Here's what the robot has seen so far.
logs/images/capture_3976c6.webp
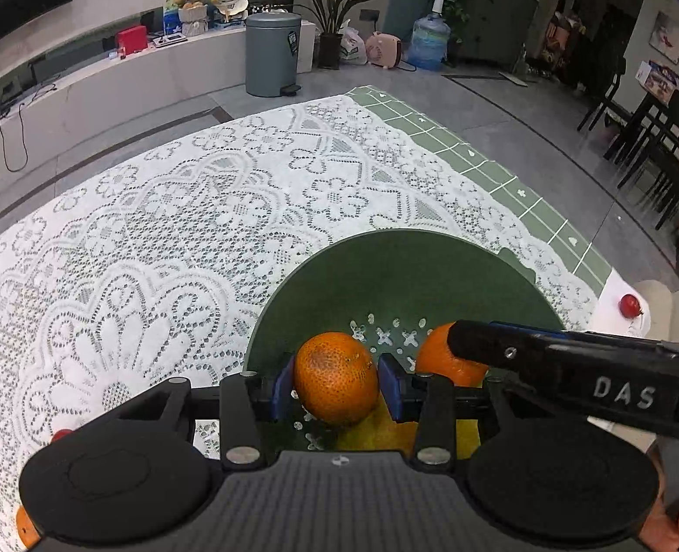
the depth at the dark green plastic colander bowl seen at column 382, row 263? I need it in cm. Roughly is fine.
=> 21 cm.
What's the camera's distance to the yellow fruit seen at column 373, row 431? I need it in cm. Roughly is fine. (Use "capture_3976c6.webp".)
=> 15 cm.
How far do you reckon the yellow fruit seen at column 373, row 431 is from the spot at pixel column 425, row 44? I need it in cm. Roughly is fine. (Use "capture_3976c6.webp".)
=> 242 cm.
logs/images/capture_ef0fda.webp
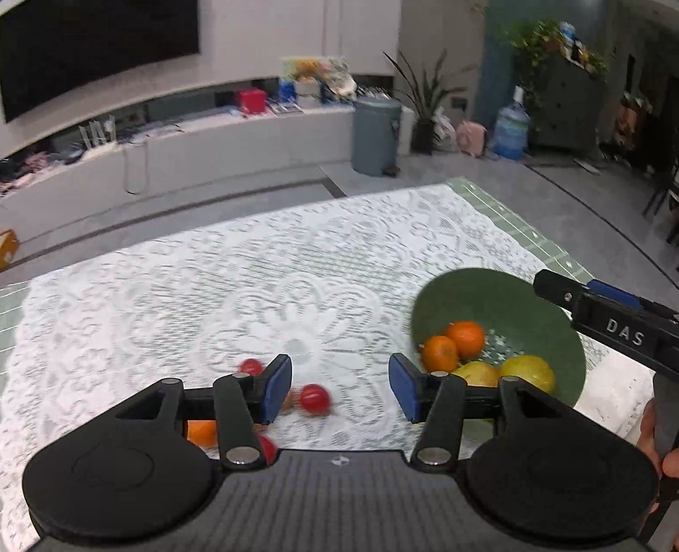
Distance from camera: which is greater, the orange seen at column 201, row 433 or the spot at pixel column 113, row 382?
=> The spot at pixel column 113, row 382.
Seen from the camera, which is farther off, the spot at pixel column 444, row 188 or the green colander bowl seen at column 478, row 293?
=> The spot at pixel column 444, row 188.
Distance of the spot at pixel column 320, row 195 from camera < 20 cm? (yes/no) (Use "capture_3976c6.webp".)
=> No.
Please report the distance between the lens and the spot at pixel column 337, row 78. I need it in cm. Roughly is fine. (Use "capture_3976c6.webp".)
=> 157 cm.
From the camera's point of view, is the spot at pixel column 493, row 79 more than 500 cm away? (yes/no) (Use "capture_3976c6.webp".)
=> No.
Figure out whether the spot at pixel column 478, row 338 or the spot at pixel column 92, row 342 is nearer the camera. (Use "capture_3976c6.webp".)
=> The spot at pixel column 478, row 338.
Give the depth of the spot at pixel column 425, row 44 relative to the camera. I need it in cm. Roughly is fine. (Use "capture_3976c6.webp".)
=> 178 cm.
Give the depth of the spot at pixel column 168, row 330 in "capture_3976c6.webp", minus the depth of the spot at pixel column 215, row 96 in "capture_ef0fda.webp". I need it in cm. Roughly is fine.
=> -132 cm.
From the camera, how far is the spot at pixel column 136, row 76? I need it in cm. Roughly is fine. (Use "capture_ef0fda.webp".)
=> 122 cm.
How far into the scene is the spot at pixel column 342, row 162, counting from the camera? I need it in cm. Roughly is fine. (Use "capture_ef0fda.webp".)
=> 181 cm.
